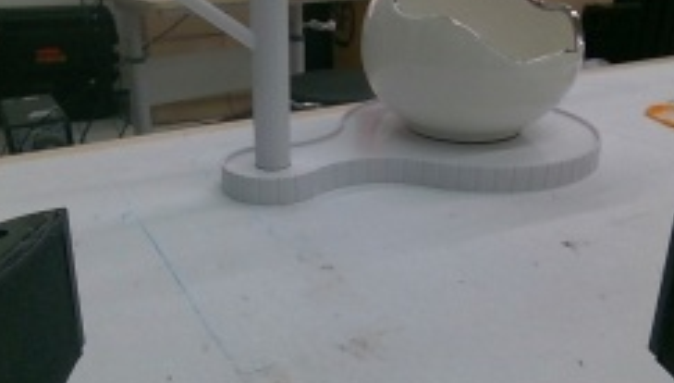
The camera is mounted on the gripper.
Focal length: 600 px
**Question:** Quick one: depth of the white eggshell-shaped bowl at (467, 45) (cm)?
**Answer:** Approx. 33.4 cm

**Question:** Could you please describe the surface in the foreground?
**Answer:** It is a white tabletop with some smudges and a faint blue line.

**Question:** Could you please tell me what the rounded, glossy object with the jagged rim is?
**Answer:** A white eggshell-shaped bowl

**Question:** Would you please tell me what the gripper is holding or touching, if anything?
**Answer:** The gripper doesn't appear to be holding anything, as the space between its dark fingers is empty.

